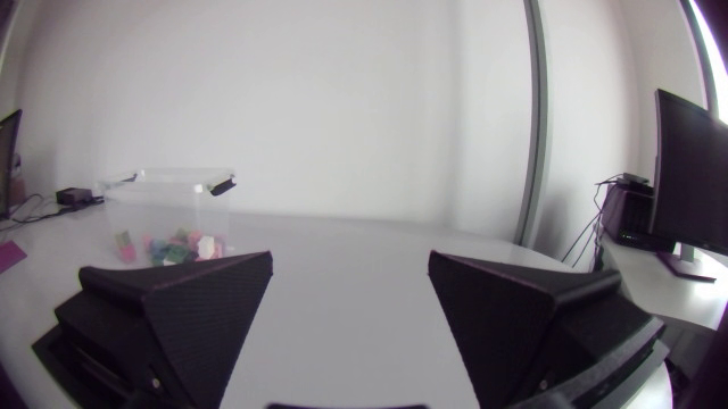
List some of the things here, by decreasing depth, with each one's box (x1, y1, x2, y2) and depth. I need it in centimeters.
colored block: [198, 236, 215, 259]; 39.9 cm
colored block: [165, 245, 189, 264]; 38.1 cm
colored block: [188, 231, 202, 252]; 37.8 cm
colored block: [149, 239, 168, 254]; 37.2 cm
clear plastic box: [99, 168, 234, 266]; 35.2 cm

